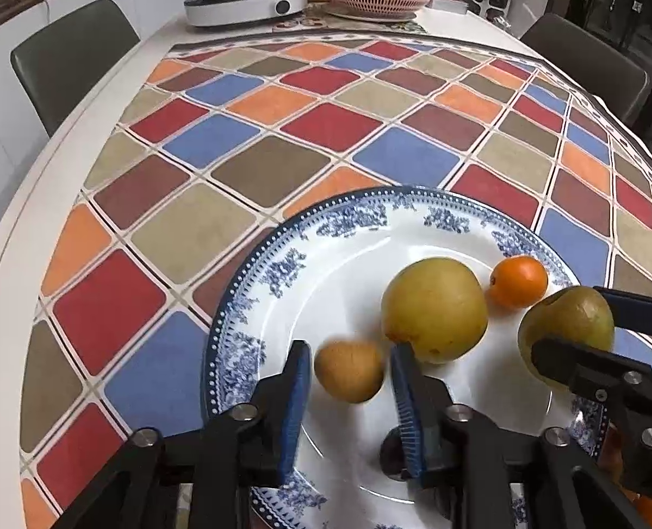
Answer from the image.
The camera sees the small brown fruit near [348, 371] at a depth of 4.3 inches.
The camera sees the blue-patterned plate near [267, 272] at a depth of 6.9 inches.
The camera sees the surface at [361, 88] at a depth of 12.8 inches.
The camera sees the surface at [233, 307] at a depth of 6.4 inches.
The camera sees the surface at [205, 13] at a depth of 17.7 inches.
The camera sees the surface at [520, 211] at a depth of 8.8 inches.
